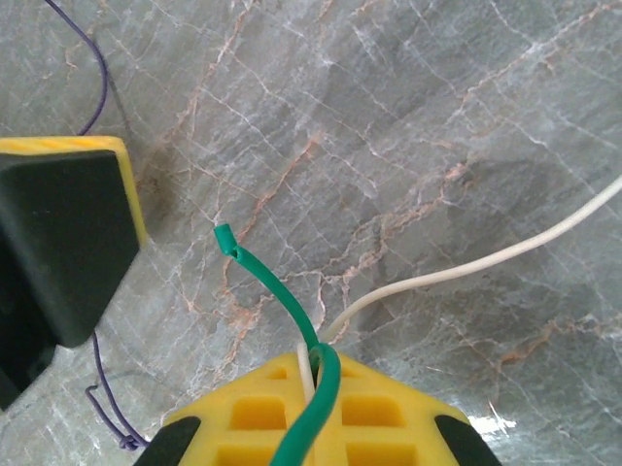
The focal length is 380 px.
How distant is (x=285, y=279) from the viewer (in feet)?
0.419

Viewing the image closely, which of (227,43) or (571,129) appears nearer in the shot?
(571,129)

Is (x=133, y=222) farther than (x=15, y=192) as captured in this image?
Yes

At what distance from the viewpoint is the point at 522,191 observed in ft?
0.318

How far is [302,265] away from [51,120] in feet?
0.466

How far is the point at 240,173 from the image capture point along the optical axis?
0.434ft

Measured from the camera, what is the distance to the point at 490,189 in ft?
0.328

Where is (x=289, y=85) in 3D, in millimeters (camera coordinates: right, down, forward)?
(-8, -46, 122)

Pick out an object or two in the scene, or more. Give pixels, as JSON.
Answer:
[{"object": "white cable", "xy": [466, 267]}, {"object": "teal-green cable", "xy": [267, 277]}]

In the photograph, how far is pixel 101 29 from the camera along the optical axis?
0.512 feet

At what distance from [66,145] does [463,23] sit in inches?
4.57

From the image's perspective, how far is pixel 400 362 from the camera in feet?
0.372

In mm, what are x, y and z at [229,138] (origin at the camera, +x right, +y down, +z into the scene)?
(-30, -32, 133)

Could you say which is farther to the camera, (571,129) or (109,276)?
(109,276)

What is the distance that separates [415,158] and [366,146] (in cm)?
1.5

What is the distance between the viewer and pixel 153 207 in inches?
5.93

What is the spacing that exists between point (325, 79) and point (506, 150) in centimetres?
5.7

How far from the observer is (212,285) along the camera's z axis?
0.141 m
